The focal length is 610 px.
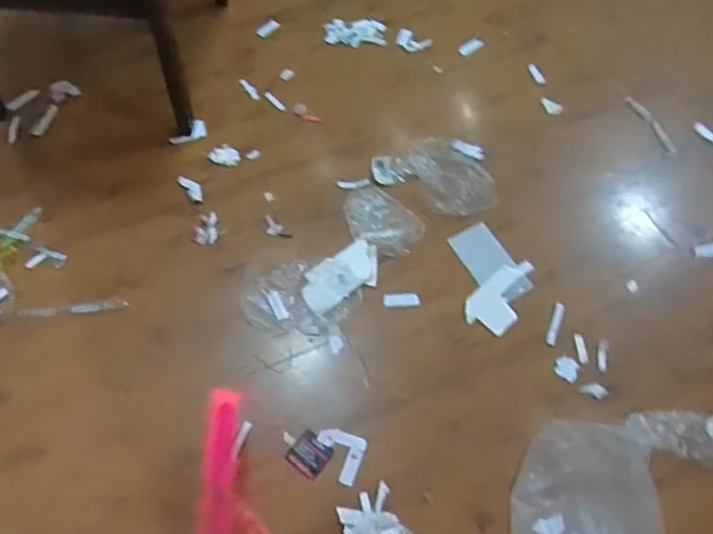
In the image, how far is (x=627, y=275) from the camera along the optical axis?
4.683 feet

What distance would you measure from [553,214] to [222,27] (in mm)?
1076

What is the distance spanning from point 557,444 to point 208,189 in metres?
0.965

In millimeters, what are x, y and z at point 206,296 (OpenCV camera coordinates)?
(-333, 65, 1367)

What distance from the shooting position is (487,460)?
47.65 inches

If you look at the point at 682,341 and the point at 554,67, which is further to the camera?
the point at 554,67

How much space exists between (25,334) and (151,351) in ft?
0.850

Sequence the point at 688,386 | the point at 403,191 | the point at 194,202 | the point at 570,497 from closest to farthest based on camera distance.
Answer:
1. the point at 570,497
2. the point at 688,386
3. the point at 194,202
4. the point at 403,191

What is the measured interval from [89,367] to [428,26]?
4.223 ft

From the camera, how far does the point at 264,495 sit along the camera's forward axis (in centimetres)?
115.5

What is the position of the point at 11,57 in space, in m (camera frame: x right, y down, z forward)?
(-0.931, -0.567, 1.657)

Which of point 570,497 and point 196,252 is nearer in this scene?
point 570,497

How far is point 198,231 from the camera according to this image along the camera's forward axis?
1.419 meters

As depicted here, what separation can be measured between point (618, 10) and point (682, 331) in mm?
932

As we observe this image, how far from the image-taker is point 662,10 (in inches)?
67.68

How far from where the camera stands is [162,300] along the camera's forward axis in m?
1.361

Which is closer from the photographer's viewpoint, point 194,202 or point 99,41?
point 194,202

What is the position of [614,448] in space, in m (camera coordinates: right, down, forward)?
(0.503, 0.355, 1.197)

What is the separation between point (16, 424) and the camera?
47.90 inches

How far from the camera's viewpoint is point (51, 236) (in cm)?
140.3

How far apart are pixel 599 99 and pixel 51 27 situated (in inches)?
58.81

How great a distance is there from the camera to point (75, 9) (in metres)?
1.465

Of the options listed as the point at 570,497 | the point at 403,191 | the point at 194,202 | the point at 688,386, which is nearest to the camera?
the point at 570,497
